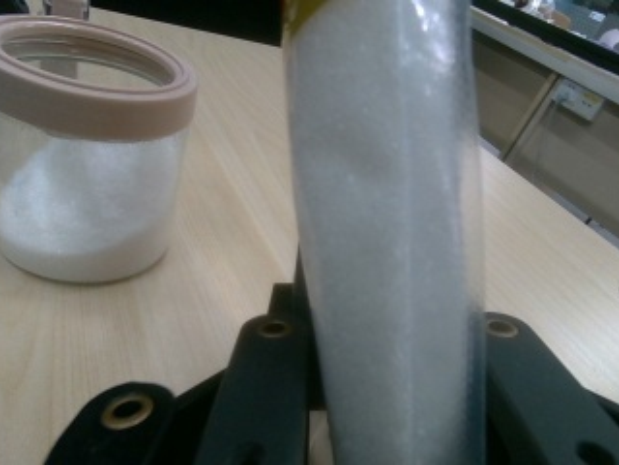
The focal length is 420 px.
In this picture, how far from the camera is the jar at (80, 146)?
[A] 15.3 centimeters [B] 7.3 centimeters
[A] 15.3 centimeters
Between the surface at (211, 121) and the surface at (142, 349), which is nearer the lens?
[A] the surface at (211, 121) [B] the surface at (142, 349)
[B] the surface at (142, 349)
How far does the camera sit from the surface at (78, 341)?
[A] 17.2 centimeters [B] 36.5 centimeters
[A] 17.2 centimeters
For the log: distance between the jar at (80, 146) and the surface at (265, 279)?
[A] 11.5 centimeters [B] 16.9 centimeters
[A] 11.5 centimeters
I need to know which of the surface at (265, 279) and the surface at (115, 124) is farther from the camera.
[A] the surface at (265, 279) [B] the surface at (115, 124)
[A] the surface at (265, 279)
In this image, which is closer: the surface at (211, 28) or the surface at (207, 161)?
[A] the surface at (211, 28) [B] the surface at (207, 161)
[B] the surface at (207, 161)
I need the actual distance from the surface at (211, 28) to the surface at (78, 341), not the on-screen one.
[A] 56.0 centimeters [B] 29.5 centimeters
[A] 56.0 centimeters
